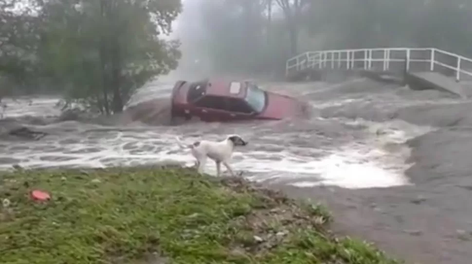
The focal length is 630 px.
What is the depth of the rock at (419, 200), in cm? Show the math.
Opposite edges: (411, 202), (424, 196)
Physical size ~ 19.7 cm
Size in the image = sqrt((424 - 411)**2 + (202 - 196)**2) = 14 px
Distance = focal length * physical size / size in the image = 630 * 19.7 / 14 = 886.5 cm
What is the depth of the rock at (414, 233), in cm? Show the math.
Opposite edges: (403, 231), (422, 232)
Physical size ~ 18.7 cm
Size in the image = sqrt((422 - 403)**2 + (232 - 231)**2) = 19 px
Distance = focal length * physical size / size in the image = 630 * 18.7 / 19 = 620.1 cm
